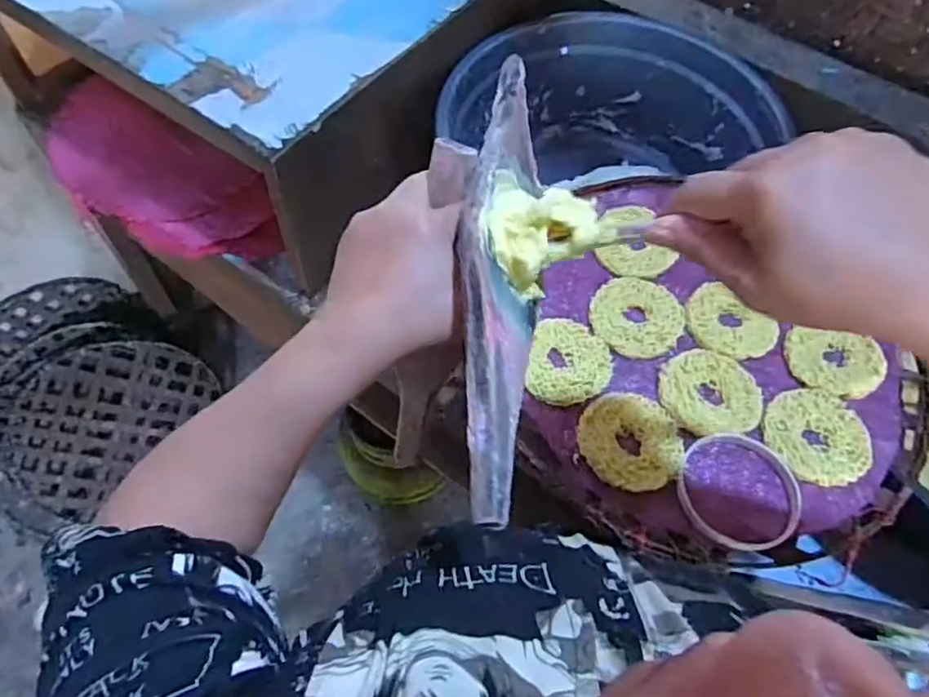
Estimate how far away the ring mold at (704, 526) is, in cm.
48.0
